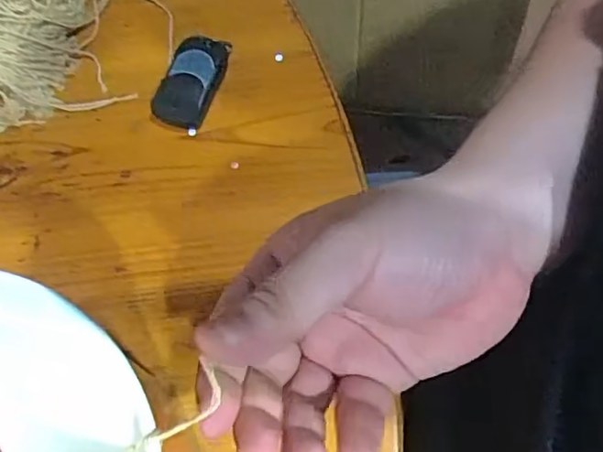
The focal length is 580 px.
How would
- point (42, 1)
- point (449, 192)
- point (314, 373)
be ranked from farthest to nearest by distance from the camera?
point (42, 1), point (314, 373), point (449, 192)

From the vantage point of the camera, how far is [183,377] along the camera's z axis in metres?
0.325

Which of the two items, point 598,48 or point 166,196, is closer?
point 598,48

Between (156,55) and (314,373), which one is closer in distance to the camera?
(314,373)

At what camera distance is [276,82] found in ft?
1.276

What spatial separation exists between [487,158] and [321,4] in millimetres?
408

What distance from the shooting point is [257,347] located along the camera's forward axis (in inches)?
7.57

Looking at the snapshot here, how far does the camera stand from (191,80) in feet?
1.221

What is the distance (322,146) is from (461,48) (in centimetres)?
32.4

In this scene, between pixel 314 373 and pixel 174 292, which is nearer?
pixel 314 373

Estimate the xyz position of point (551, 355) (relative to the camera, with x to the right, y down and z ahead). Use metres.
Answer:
(0.102, 0.053, 0.240)

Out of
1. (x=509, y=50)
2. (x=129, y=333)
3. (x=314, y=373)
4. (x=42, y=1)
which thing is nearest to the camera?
(x=314, y=373)

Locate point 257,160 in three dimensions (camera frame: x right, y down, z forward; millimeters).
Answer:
(-28, -41, 367)

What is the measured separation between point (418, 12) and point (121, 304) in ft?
1.409

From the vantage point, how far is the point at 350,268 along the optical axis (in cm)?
20.6

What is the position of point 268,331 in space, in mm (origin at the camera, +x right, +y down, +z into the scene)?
(-11, 35, 195)

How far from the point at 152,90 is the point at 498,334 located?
0.267 m

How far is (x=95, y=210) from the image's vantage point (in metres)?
0.364

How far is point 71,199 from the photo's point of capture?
0.367 m

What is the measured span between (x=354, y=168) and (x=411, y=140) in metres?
0.388

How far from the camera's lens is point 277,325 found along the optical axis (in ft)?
0.648

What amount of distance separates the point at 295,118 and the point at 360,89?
31.2 centimetres

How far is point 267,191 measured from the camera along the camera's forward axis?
36.1 cm
